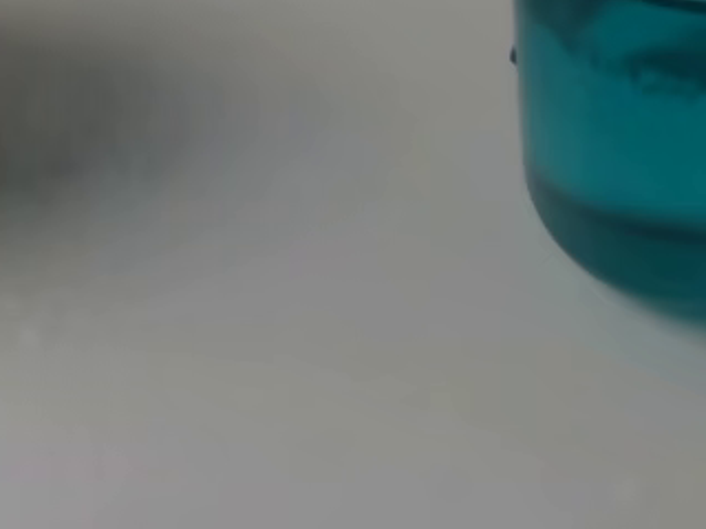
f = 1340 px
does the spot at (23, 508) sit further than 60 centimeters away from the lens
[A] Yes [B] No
B
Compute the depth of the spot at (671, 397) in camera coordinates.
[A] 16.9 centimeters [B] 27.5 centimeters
B
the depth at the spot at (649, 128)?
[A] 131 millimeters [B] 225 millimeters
B
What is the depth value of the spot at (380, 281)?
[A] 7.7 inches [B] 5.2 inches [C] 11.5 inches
C
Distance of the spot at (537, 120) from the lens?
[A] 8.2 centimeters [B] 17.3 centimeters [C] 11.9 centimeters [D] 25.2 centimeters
D
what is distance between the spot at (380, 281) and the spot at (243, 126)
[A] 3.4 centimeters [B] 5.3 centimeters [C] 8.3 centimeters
B
